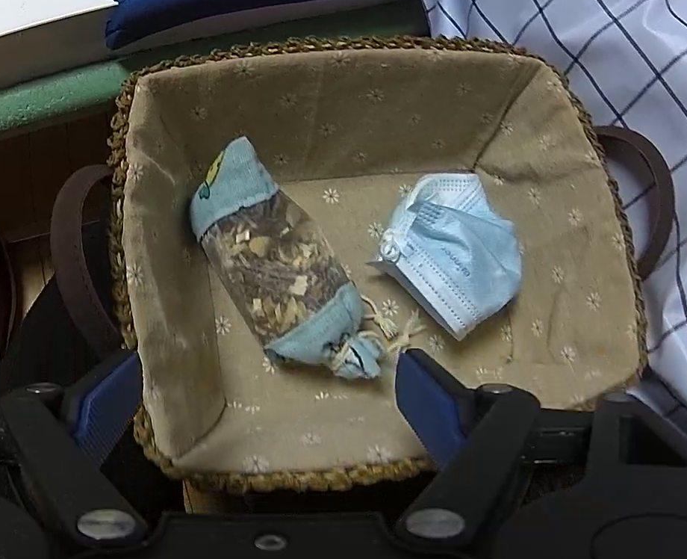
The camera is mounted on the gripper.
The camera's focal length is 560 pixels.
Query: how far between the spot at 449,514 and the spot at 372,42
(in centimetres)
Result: roughly 23.9 cm
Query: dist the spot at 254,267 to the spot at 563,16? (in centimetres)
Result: roughly 21.6 cm
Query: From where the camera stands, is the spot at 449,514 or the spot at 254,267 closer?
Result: the spot at 449,514
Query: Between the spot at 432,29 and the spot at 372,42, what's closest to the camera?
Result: the spot at 372,42
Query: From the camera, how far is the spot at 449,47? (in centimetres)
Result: roughly 26.5 cm
